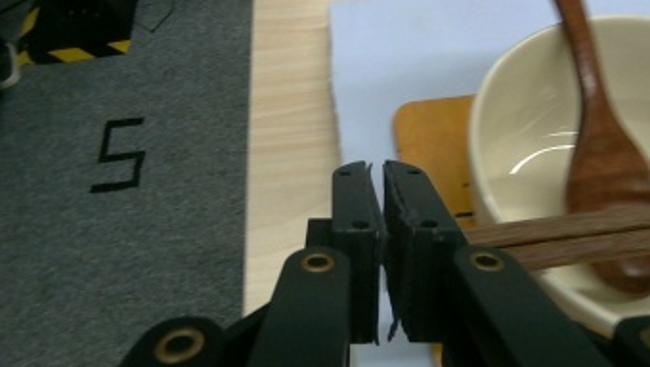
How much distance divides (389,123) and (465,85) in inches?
1.98

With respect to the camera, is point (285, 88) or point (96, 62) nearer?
point (285, 88)

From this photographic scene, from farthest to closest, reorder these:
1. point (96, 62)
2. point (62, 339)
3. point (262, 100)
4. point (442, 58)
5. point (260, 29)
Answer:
point (96, 62) > point (62, 339) > point (260, 29) > point (262, 100) > point (442, 58)

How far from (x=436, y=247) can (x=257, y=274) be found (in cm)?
15.7

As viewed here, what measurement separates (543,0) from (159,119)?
3.226 ft

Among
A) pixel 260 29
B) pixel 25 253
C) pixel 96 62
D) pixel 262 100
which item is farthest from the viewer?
pixel 96 62

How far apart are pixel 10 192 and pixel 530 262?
1219mm

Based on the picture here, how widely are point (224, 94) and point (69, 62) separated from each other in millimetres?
488

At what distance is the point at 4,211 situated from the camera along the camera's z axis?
0.996 meters

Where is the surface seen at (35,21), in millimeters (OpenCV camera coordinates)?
(-857, -479, 1234)

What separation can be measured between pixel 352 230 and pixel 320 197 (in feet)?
0.509

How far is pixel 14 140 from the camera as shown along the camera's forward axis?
1.080 metres

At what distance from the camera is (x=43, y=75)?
1166 mm

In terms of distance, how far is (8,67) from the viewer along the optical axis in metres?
1.162

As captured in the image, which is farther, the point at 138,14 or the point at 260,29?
the point at 138,14

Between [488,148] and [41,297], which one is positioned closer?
[488,148]

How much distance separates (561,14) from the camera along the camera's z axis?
0.150 metres

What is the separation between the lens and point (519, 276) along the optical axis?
6.6 centimetres

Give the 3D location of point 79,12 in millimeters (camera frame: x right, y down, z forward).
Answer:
(-716, -500, 1210)

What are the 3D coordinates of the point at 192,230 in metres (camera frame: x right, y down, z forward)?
(-0.290, 0.102, 0.923)

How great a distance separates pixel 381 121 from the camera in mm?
228

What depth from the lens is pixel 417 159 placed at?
21.1cm

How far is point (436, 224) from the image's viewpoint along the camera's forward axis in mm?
80
